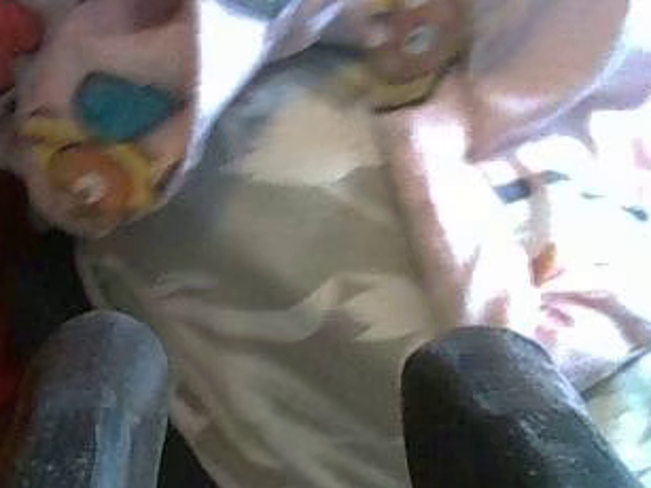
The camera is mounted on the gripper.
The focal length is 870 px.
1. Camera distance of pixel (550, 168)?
404 millimetres
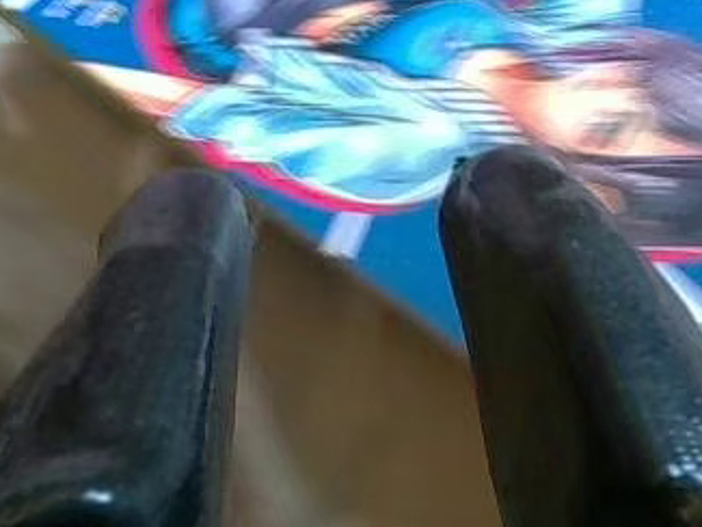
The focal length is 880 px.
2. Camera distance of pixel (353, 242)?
160 millimetres
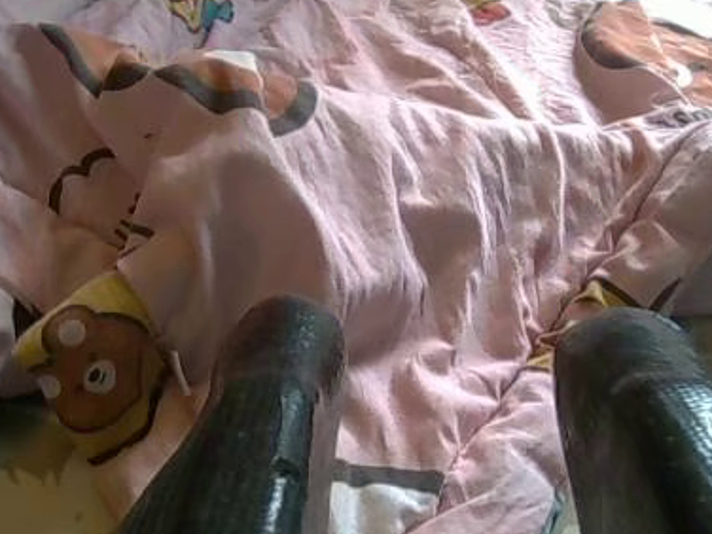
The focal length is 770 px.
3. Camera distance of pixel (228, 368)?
88 millimetres
